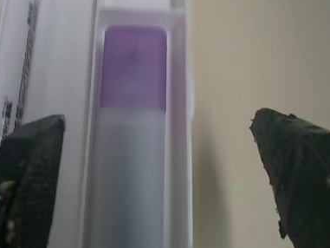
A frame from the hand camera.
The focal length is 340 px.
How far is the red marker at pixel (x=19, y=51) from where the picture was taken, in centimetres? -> 14.1 centimetres.
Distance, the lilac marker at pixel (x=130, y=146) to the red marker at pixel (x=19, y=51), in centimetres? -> 6.4 centimetres.
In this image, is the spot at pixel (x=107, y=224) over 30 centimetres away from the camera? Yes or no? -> No.
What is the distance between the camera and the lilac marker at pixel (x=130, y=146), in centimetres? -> 14.0 centimetres.
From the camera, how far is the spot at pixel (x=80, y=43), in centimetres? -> 14.8 centimetres.
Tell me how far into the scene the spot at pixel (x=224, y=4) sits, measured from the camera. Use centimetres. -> 16.2 centimetres.
